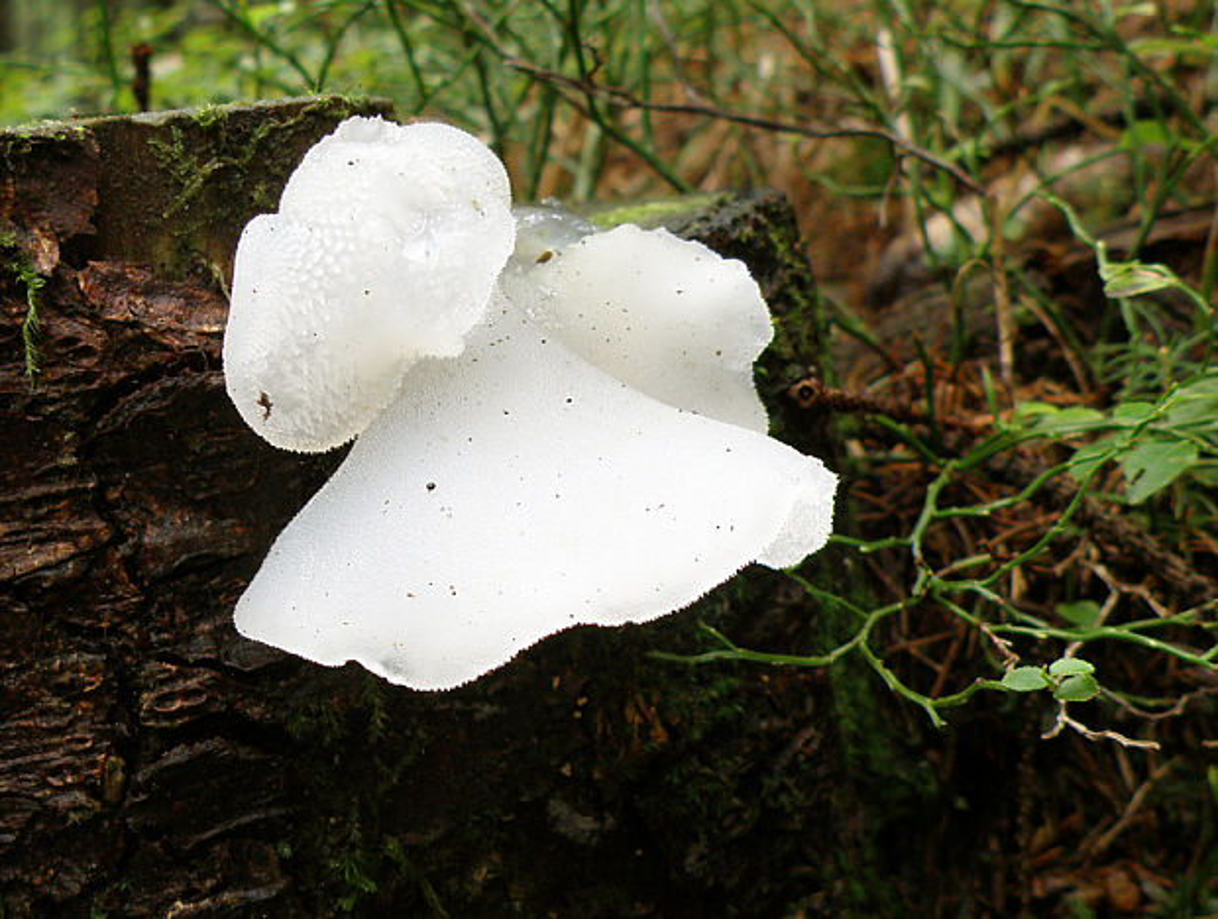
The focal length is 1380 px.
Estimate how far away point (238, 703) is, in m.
0.125
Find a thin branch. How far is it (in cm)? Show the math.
Pixel: (743, 118)
Opposite edges: (503, 63), (983, 189)
Span in pixels = √((983 - 503)² + (189 - 63)²) = 496 px
Physical span ≈ 6.4 cm
Depth = focal length · physical span / span in pixels = 1380 · 6.4 / 496 = 17.8 cm
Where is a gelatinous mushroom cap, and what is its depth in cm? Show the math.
Pixel: (362, 275)
Opposite edges: (252, 425), (464, 134)
Span in pixels = √((464 - 252)² + (425 - 134)²) = 360 px
Physical span ≈ 2.9 cm
Depth = focal length · physical span / span in pixels = 1380 · 2.9 / 360 = 11.1 cm
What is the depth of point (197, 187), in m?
0.128
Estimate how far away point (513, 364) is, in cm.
11.9
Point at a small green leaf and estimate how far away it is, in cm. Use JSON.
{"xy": [1156, 466], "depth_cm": 13.9}
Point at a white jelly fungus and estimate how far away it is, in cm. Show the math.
Pixel: (496, 413)
Opposite edges: (236, 271), (778, 566)
Span in pixels = √((778 - 236)² + (566 - 271)²) = 617 px
Physical span ≈ 5.0 cm
Depth = focal length · physical span / span in pixels = 1380 · 5.0 / 617 = 11.2 cm
